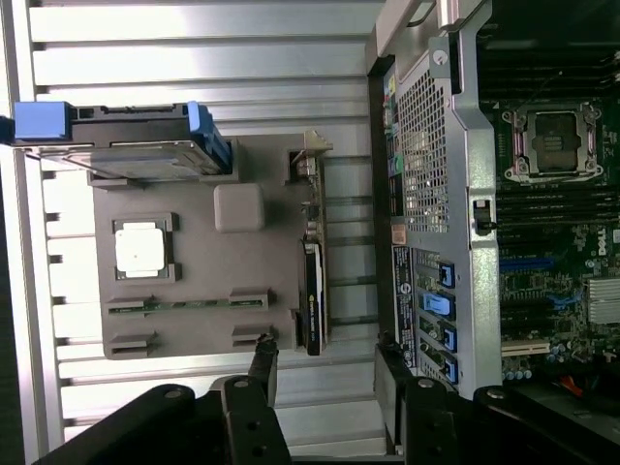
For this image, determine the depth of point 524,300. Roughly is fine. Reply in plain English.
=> The range from the camera to point 524,300 is 37 centimetres.
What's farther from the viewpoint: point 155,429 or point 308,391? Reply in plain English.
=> Of the pair point 155,429 and point 308,391, the one farther out is point 308,391.
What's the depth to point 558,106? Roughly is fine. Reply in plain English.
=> The z-distance from the camera to point 558,106 is 37 centimetres.
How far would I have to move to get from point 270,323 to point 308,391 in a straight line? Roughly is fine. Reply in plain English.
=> The segment joining point 270,323 and point 308,391 has a length of 8 centimetres.
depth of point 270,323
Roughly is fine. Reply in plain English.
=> The distance from the camera to point 270,323 is 37 centimetres.
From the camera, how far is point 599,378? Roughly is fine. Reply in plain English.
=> From the lens, point 599,378 is about 35 centimetres away.
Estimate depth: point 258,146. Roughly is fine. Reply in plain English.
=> The range from the camera to point 258,146 is 37 centimetres.
